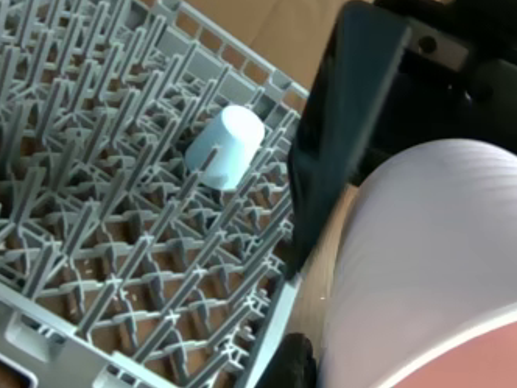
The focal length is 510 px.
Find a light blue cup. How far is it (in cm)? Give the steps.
Pixel: (234, 131)
Edges: (206, 129), (248, 165)
Size in pixels = sqrt((248 - 206)^2 + (165 - 129)^2) = 55 px
Actual size ≈ 6.5 cm
Depth = focal length * actual size / size in pixels = 510 * 6.5 / 55 = 60.3 cm
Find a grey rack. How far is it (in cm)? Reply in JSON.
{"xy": [30, 77], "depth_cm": 56.4}
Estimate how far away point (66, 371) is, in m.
0.358
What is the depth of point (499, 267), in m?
0.065
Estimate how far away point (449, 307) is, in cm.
6.3
